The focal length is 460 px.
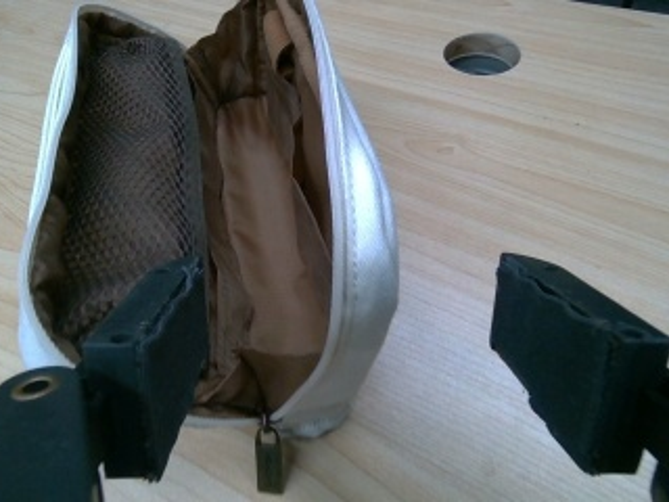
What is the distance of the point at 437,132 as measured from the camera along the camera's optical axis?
0.27m

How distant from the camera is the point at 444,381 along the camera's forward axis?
0.618 ft

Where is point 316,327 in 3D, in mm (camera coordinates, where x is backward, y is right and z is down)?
(-204, -8, 34)

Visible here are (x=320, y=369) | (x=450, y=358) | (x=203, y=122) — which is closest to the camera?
(x=320, y=369)

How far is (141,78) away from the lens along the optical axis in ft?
0.71

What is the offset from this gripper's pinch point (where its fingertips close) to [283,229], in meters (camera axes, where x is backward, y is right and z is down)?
(-0.126, -0.030, -0.018)

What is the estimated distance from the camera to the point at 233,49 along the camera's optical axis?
0.917 ft

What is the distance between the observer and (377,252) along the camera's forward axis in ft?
0.38

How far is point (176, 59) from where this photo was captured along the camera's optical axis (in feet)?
0.78

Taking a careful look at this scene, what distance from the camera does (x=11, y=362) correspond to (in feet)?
0.67

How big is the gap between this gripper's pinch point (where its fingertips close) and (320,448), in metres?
0.10

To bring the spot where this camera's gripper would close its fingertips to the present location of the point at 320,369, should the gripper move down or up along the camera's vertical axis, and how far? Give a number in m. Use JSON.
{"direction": "down", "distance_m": 0.026}

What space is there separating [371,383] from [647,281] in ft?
0.43

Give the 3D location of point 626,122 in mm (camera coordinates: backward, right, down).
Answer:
(-266, 166, -73)

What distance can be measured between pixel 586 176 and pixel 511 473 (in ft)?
0.52

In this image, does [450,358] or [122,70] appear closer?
[450,358]

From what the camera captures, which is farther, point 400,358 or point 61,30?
point 61,30

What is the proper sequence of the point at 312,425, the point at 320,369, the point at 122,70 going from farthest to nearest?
the point at 122,70 → the point at 312,425 → the point at 320,369

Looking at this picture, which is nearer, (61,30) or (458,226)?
(458,226)

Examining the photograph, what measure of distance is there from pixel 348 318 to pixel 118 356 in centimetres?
6.1

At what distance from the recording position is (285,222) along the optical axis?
24.1 centimetres

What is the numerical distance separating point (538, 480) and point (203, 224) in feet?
0.52

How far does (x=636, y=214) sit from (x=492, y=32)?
0.561ft

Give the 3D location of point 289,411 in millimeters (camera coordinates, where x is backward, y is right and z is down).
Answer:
(-147, -15, 52)

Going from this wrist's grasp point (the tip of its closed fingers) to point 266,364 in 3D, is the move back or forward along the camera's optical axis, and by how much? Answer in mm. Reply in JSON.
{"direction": "forward", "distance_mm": 36}

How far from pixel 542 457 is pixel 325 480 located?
8.1cm

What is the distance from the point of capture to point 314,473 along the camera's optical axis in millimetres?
172
